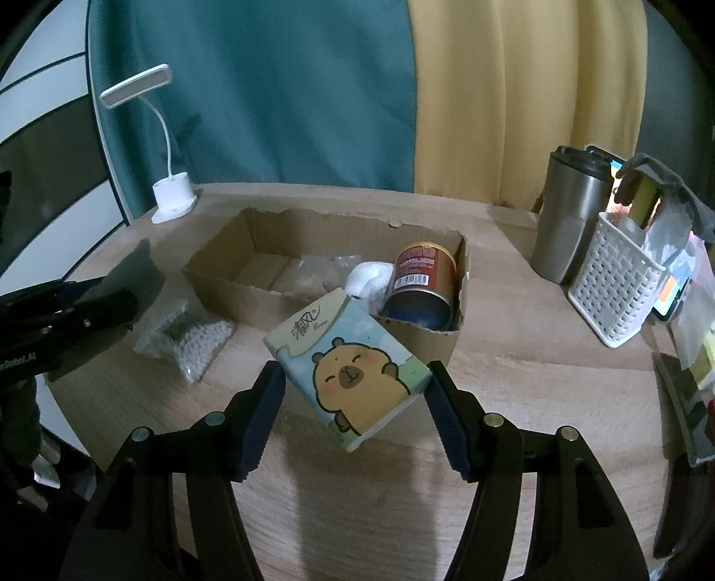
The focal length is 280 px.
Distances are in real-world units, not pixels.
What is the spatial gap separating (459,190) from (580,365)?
0.38 meters

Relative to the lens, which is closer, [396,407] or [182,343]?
[396,407]

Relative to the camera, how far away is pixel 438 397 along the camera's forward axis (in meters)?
0.10

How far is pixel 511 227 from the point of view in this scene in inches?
15.74

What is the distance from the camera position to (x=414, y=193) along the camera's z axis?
50.1cm

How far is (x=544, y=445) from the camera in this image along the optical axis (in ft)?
0.20

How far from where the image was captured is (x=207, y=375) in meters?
0.22

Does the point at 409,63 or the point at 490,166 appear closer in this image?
the point at 409,63

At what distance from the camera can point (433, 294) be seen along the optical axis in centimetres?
18.8

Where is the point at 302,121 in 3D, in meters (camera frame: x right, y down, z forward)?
(-0.099, -0.323, 0.442)

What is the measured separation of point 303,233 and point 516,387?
0.28 meters

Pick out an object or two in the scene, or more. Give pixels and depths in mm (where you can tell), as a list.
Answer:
- can (420, 286): 191 mm
- tissue pack (349, 362): 108 mm
- basket (612, 286)
- box (250, 291): 209 mm
- tumbler (568, 219): 235 mm
- counter (514, 385): 201 mm

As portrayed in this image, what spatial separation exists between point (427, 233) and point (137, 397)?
0.34m

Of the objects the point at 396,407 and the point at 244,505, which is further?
the point at 244,505

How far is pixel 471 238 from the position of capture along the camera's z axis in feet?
1.23

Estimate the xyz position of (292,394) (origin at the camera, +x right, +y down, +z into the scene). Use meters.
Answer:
(-0.051, 0.084, 0.211)

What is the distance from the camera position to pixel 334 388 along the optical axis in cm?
10.2

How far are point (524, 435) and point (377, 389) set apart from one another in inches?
2.26
